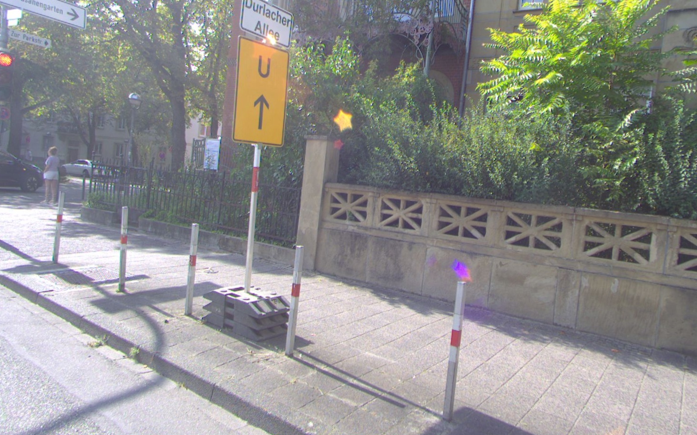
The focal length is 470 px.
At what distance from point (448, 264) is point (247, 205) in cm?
459

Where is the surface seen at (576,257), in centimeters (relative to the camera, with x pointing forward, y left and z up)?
(530, -266, -45)

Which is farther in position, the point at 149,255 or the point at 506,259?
the point at 149,255

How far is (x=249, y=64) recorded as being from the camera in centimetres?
419

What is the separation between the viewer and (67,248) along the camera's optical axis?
807cm

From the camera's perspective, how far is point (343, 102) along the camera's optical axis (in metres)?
7.88

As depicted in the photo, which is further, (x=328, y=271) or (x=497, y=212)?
(x=328, y=271)

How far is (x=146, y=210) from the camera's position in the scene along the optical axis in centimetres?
1005

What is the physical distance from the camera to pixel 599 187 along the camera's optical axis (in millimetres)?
5348

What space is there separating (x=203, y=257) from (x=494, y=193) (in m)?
4.84

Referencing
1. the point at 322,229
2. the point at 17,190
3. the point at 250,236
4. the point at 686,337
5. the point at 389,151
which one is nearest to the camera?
the point at 686,337

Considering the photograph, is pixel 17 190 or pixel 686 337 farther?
pixel 17 190

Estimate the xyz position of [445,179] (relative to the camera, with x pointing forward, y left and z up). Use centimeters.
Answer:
(632, -133, 50)

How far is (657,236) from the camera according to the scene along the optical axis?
4.84m

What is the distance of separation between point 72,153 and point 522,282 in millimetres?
61105

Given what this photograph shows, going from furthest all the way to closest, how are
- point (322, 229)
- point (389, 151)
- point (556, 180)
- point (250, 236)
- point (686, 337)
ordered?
point (250, 236) → point (322, 229) → point (389, 151) → point (556, 180) → point (686, 337)

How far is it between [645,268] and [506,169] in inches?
77.2

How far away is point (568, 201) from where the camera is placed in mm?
5705

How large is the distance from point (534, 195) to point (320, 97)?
3752 mm

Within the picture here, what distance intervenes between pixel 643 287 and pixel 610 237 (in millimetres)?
605

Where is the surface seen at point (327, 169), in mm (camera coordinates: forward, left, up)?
(7344, 316, 732)

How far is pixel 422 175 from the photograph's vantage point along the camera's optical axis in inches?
260

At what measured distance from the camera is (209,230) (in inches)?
356
